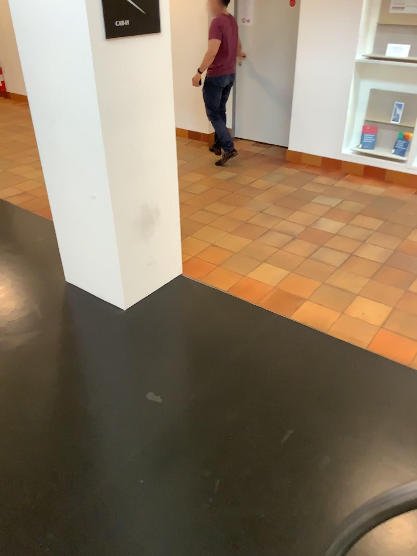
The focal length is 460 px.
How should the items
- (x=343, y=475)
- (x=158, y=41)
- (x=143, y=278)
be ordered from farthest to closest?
(x=143, y=278), (x=158, y=41), (x=343, y=475)

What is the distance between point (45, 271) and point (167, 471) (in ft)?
6.56

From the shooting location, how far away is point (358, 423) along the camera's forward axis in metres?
2.24

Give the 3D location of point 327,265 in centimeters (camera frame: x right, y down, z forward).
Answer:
(92, -5, 352)

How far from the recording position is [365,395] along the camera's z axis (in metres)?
2.39

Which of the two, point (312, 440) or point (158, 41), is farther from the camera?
point (158, 41)

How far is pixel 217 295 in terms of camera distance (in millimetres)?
3193

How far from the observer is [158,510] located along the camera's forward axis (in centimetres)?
187

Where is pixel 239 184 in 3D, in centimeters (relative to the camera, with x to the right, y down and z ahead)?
(34, -94, 494)

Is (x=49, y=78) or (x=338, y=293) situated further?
(x=338, y=293)

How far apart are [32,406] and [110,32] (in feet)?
6.25

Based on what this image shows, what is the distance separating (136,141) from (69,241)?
872 mm

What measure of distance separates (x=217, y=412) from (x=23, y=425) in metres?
0.94

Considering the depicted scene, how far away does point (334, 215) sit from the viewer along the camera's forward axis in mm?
4281

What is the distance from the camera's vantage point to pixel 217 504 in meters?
1.90

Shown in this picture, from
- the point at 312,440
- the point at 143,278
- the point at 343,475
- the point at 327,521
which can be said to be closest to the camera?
the point at 327,521

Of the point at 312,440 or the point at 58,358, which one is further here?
the point at 58,358

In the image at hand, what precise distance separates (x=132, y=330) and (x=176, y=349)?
0.33 meters

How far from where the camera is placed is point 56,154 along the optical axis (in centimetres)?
274

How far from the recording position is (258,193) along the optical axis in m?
4.73

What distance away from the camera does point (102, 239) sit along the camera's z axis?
2.83 m

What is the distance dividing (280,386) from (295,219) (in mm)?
2094

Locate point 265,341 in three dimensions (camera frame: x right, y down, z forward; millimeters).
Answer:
(346, 416, 2779)
